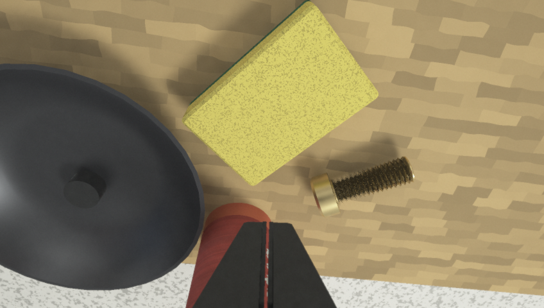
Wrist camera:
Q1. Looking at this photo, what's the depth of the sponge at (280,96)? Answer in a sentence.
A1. The sponge at (280,96) sits about 196 millimeters away.

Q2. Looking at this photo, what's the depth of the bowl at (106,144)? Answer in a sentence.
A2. The bowl at (106,144) sits about 237 millimeters away.

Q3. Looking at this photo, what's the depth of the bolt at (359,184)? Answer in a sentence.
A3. The bolt at (359,184) sits about 237 millimeters away.

